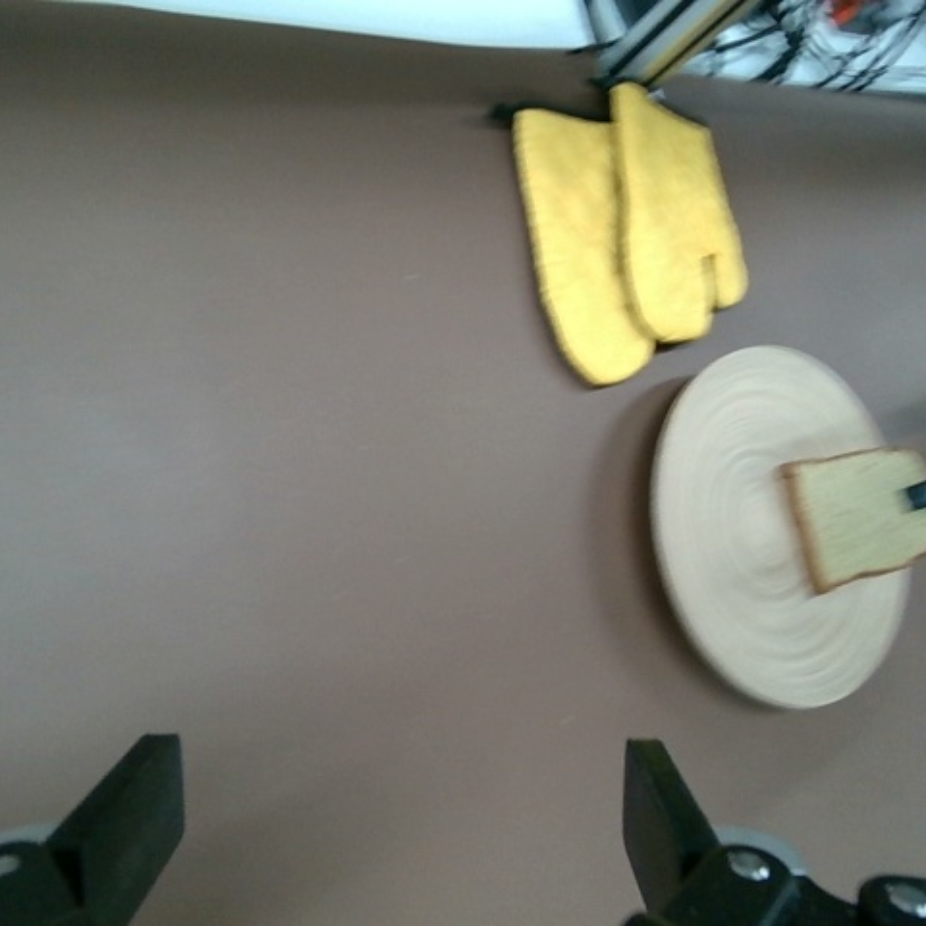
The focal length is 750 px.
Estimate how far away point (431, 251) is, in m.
0.537
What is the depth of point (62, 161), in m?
0.423
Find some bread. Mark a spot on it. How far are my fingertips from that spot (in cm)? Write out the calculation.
Where the fingertips would meet: pixel (406, 754), depth ≈ 16.4 cm
Bread: pixel (861, 529), depth ≈ 66.3 cm
Forward = object depth - fingertip depth = 66.3 - 16.4 = 49.9 cm
Right of the fingertips ≈ 37.4 cm
Down from the fingertips ≈ -1.0 cm
Straight-line distance = √(forward² + right² + down²) = √(49.9² + 37.4² + (-1.0)²) = 62.4 cm
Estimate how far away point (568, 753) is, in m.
0.520
